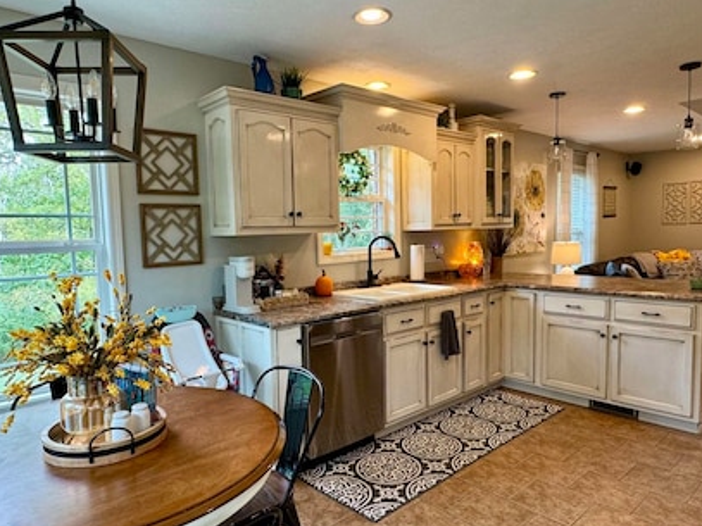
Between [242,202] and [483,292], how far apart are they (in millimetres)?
2102

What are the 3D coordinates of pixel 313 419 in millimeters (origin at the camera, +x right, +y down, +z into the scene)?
(-221, 897, 2882)

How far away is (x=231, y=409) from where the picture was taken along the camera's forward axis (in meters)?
1.85

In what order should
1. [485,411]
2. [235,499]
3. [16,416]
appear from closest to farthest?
1. [235,499]
2. [16,416]
3. [485,411]

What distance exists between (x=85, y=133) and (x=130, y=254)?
5.58 feet

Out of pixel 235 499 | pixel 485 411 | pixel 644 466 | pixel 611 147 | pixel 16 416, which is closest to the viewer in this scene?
pixel 235 499

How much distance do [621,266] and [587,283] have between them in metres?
2.41

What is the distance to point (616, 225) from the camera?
310 inches

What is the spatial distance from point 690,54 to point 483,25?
158 cm

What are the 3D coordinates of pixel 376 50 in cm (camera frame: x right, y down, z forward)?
(15, -130, 318)

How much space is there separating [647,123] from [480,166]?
2.36m

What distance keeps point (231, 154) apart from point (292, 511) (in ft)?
6.28

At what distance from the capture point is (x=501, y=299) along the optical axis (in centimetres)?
430

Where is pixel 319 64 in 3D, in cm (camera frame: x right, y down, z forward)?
(-21, -131, 341)

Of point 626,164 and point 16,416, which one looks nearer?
point 16,416

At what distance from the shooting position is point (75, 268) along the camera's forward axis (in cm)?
273

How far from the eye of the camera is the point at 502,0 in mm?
2497

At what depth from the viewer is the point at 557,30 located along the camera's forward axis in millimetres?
2892

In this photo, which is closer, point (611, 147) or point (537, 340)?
point (537, 340)

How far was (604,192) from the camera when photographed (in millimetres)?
7430

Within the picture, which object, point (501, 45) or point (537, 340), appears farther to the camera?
point (537, 340)

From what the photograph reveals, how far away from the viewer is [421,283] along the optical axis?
4.25m

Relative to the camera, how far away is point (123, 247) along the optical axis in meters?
2.81
